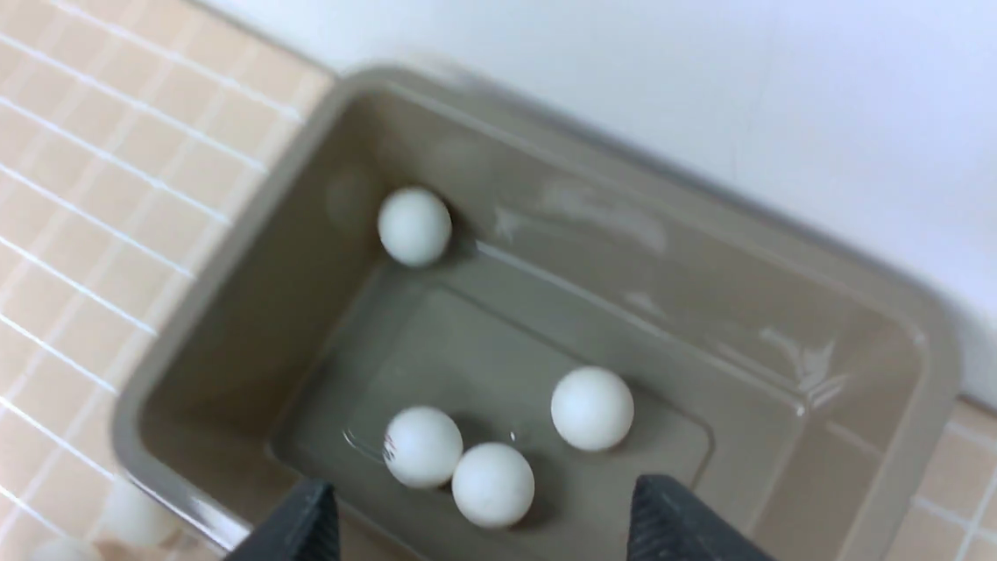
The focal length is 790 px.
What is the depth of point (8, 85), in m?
0.544
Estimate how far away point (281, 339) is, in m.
0.423
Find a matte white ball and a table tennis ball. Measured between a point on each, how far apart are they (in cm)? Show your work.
Matte white ball: pixel (492, 480), depth ≈ 37.8 cm
Table tennis ball: pixel (422, 448), depth ≈ 39.0 cm
Gap in the image plane ≈ 3.6 cm
Depth gap = 39.0 - 37.8 = 1.2 cm
Distance = √(gap in the image plane² + depth gap²) = √(3.6² + 1.2²) = 3.8 cm
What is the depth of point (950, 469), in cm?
37.9
